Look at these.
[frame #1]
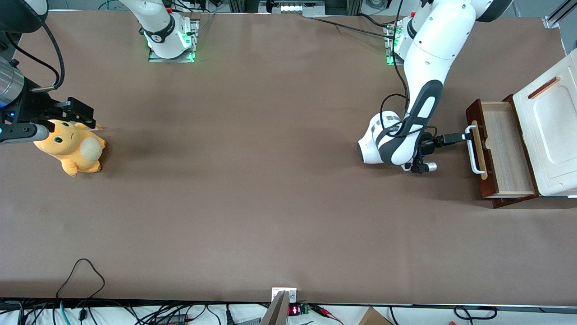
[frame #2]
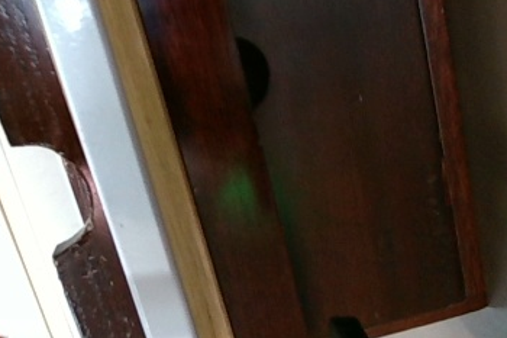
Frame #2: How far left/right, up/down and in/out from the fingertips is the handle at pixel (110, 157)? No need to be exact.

1 cm to the left, 4 cm up, 1 cm back

